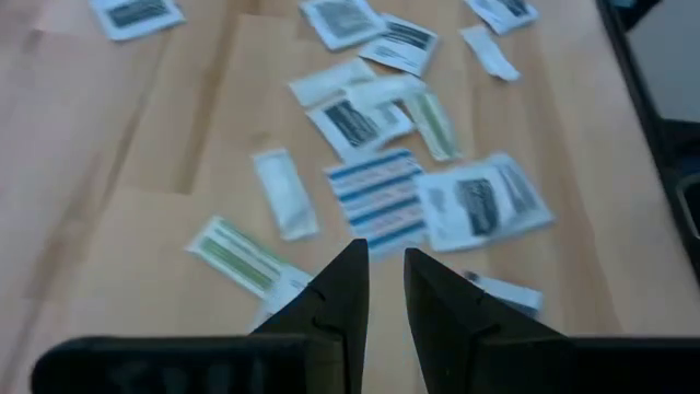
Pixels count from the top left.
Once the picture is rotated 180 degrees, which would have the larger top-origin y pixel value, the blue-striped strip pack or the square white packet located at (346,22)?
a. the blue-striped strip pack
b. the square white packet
b

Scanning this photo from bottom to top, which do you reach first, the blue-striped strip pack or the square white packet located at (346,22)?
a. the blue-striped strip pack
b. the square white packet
a

